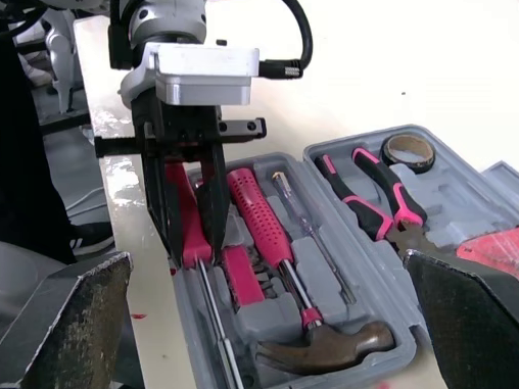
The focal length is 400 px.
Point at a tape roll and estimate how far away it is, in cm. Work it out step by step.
Pixel: (407, 149)
Opposite edges: (384, 143), (434, 159)
Span in pixels = sqrt((434 - 384)^2 + (159 - 143)^2) = 52 px
Physical span ≈ 4.2 cm
Distance from the camera = focal length * physical span / span in pixels = 400 * 4.2 / 52 = 32.3 cm
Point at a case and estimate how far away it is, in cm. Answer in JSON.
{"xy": [262, 324], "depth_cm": 23.1}
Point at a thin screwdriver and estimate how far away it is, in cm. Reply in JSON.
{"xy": [312, 235], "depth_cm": 28.1}
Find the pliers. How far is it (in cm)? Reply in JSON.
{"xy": [399, 202], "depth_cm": 28.6}
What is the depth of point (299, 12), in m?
0.24
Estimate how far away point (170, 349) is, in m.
0.24
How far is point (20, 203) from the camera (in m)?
0.87
